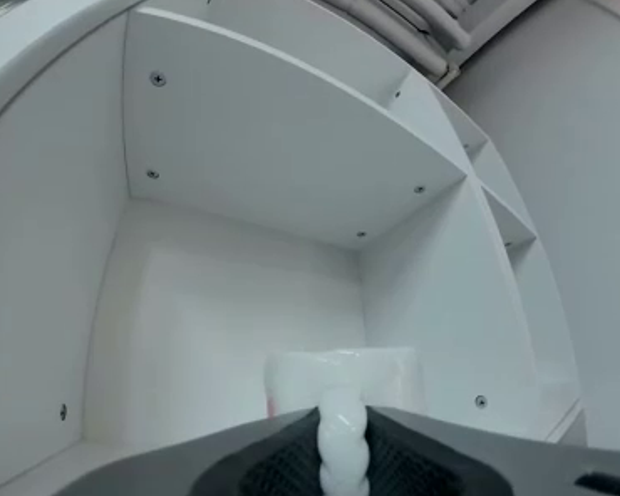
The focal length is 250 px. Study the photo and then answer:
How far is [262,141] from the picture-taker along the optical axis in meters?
0.265

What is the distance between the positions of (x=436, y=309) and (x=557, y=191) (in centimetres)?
79.0

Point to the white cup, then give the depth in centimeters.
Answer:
(342,391), 9.8 centimeters

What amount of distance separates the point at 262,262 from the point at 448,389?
1.003 feet

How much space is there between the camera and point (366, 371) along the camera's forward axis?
0.107 meters

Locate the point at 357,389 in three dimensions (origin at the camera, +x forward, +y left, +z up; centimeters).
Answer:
(9.8, -2.0, -6.2)

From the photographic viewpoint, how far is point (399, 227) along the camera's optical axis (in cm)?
38.6

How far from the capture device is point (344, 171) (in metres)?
0.303

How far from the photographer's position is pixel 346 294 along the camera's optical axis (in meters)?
0.418

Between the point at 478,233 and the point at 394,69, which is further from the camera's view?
the point at 394,69

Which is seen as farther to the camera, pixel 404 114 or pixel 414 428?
pixel 404 114

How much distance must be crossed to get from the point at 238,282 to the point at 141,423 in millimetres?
211

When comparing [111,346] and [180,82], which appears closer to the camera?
[180,82]

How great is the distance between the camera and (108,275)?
26.6 centimetres

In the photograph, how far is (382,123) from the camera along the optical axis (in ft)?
0.798

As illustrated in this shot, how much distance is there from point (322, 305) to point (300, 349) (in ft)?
0.258

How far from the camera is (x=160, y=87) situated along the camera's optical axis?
0.202m

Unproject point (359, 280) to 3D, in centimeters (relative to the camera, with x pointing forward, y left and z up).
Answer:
(44.3, -8.8, -5.8)
